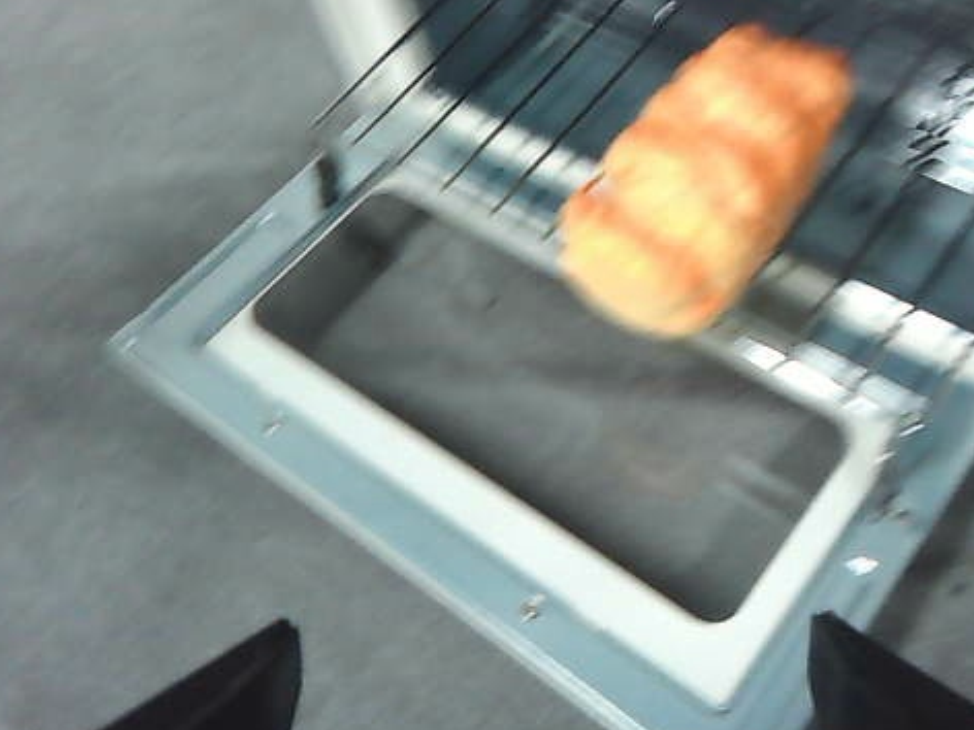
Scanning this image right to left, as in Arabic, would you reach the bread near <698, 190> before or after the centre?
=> Before
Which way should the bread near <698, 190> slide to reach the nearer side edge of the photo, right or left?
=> Right
